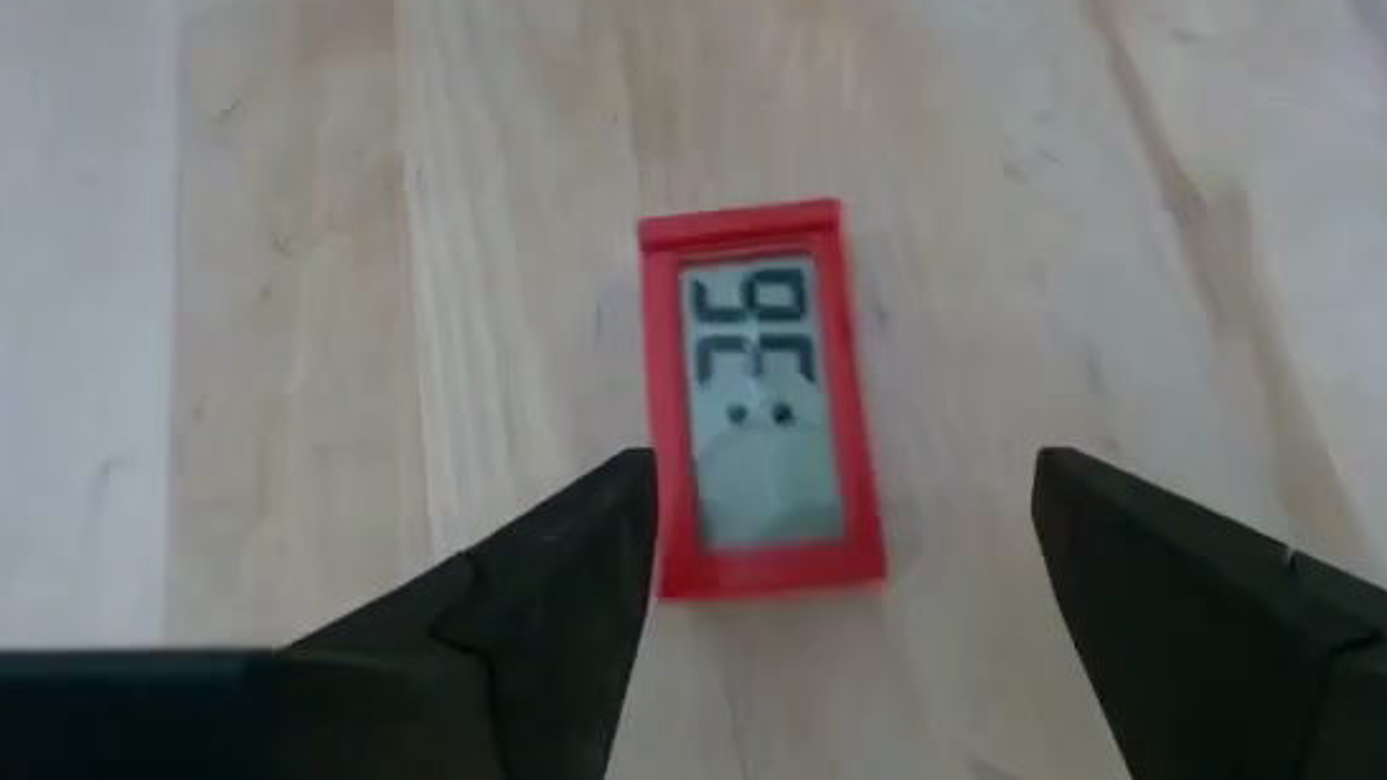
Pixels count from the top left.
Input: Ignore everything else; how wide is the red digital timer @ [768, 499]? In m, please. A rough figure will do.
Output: 0.03 m
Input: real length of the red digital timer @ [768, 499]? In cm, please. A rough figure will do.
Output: 6 cm
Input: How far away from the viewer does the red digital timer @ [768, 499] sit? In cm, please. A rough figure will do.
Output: 13 cm
